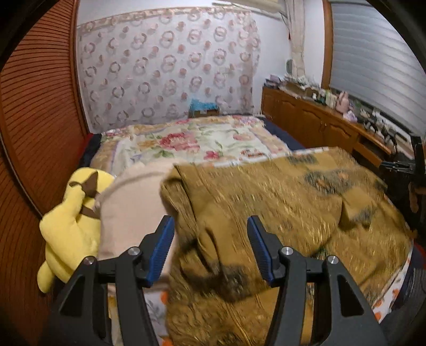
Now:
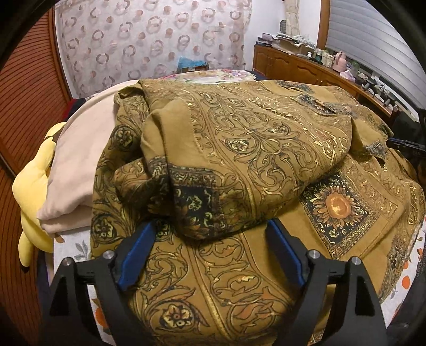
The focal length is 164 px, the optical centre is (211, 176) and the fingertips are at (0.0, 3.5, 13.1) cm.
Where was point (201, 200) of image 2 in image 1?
[237, 281]
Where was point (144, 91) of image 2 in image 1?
[183, 181]
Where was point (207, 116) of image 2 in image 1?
[238, 221]
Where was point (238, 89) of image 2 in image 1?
[255, 171]
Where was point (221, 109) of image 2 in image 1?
[246, 209]
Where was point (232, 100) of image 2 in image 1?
[253, 195]
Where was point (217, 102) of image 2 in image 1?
[243, 201]
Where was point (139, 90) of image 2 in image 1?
[178, 179]
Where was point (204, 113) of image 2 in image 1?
[236, 218]
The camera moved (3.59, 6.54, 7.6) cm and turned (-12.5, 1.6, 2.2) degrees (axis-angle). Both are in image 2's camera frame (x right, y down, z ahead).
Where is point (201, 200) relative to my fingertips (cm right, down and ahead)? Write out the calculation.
Match in image 1: (237, 281)
Lens distortion: too large to triangulate
Depth ≈ 9.8 cm
Right of the camera = (x - centre x) * depth / focal length = (201 - 211) * 9.8 / 164 = -0.6 cm
Down from the camera = (y - centre y) * depth / focal length = (200 - 176) * 9.8 / 164 = 1.4 cm
From the fingertips = (right, down, depth) - fingertips = (-0.6, 1.4, 9.8) - (0.0, 3.5, 13.1) = (-0.6, -2.1, -3.3) cm
Between the fingers? no
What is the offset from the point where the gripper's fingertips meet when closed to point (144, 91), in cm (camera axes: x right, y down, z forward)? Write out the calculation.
Match in image 1: (183, 181)
Lens distortion: too large to triangulate
Depth ≈ 17.3 cm
Right of the camera ≈ -8.4 cm
Down from the camera ≈ -10.6 cm
From the fingertips = (right, down, depth) - fingertips = (-8.4, -10.6, 17.3) - (0.0, 3.5, 13.1) = (-8.4, -14.1, 4.2) cm
Between the fingers? no
